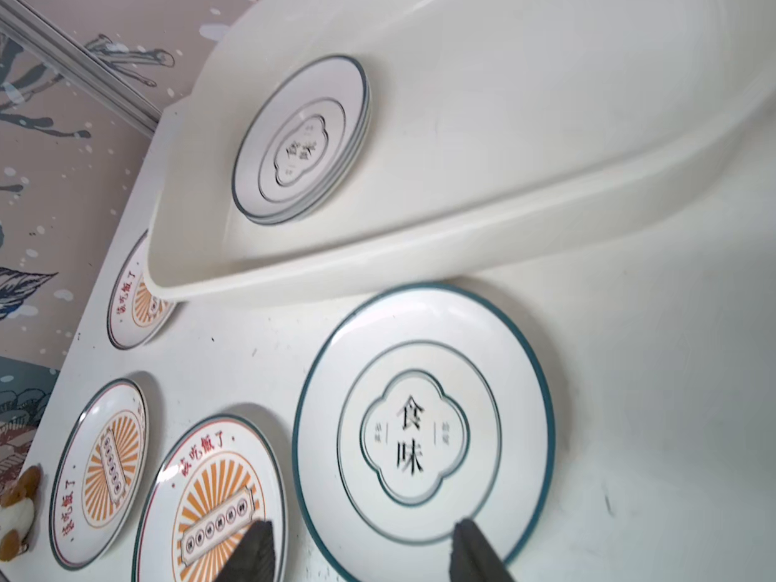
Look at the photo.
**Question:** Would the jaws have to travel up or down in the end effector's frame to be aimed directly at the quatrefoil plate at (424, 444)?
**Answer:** down

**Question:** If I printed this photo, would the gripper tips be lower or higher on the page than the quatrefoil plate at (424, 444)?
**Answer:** lower

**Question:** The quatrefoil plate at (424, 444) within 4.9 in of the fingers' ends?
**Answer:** no

